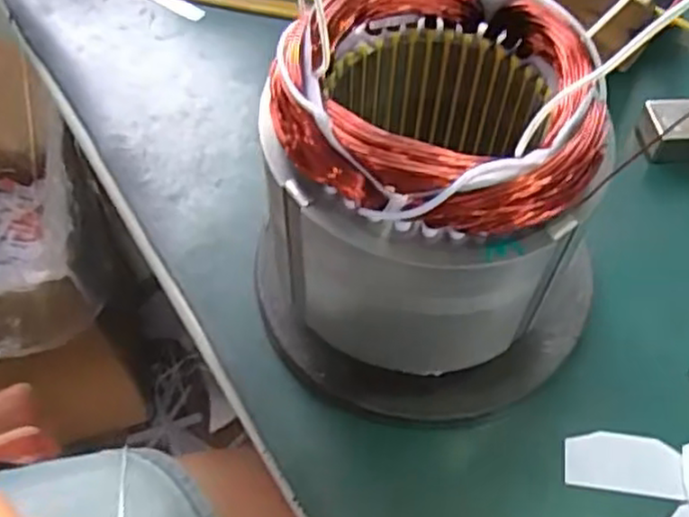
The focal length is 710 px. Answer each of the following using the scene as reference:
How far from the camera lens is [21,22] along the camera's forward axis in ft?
1.803

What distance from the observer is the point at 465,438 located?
38.0 centimetres

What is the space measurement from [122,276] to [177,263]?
27.14 inches

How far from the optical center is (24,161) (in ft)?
3.425

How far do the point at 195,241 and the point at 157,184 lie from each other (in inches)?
1.99

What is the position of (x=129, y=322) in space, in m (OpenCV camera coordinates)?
(-0.323, 0.094, 1.160)

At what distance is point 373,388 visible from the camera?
1.250 feet

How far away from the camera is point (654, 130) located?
0.490 metres

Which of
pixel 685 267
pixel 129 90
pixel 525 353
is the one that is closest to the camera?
pixel 525 353

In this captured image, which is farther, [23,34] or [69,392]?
[69,392]

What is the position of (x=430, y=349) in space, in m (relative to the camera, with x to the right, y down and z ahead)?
(0.041, 0.042, 0.332)

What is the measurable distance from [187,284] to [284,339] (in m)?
0.076

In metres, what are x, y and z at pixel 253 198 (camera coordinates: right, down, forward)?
(-0.056, -0.039, 0.460)

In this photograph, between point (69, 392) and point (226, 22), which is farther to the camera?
point (69, 392)

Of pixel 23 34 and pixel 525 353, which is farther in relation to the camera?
pixel 23 34

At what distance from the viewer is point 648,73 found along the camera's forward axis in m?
0.538

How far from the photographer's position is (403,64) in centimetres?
34.9

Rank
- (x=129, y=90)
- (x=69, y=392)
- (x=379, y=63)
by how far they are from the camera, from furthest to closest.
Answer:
(x=69, y=392), (x=129, y=90), (x=379, y=63)

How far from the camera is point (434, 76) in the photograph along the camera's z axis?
0.354 meters

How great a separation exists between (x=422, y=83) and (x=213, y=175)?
0.553ft

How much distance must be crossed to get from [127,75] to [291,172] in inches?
10.78

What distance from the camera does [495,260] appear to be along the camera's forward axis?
274 mm

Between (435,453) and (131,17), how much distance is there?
384mm
